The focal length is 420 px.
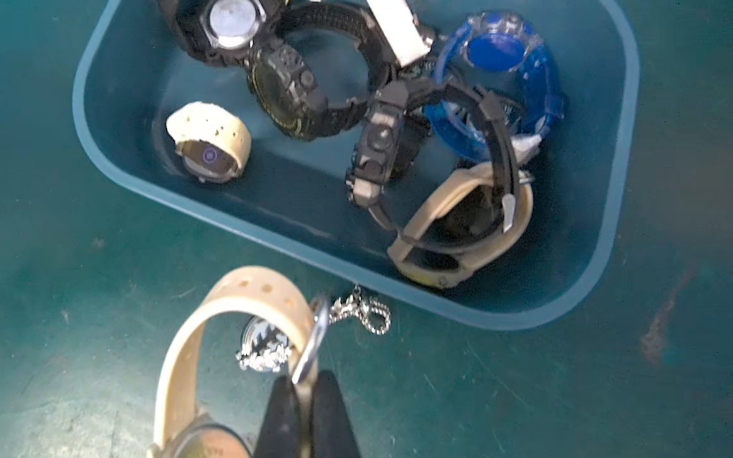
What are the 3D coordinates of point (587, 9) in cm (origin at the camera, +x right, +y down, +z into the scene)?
(10.5, -10.1, 21.7)

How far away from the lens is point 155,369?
8.82 inches

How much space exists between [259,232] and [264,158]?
0.084 meters

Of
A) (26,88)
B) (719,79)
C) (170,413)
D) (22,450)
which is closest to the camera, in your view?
(170,413)

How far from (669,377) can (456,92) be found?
178mm

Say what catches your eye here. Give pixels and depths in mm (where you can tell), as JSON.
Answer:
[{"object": "cream watch", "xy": [175, 361], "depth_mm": 116}, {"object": "small silver chain trinket", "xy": [263, 346]}]

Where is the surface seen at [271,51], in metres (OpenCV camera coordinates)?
(-0.049, -0.084, 0.203)

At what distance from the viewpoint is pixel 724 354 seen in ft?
0.865

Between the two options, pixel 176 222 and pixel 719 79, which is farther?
pixel 719 79

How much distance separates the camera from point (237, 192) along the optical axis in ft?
0.792

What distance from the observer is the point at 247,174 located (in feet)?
0.800

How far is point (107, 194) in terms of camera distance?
0.234 m

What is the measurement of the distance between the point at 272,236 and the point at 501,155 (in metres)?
0.108

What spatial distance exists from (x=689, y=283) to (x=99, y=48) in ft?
1.077

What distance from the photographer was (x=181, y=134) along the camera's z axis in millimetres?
195

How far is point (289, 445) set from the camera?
0.251ft

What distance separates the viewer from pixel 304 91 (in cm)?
20.4

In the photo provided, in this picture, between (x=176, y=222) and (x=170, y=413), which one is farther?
(x=176, y=222)
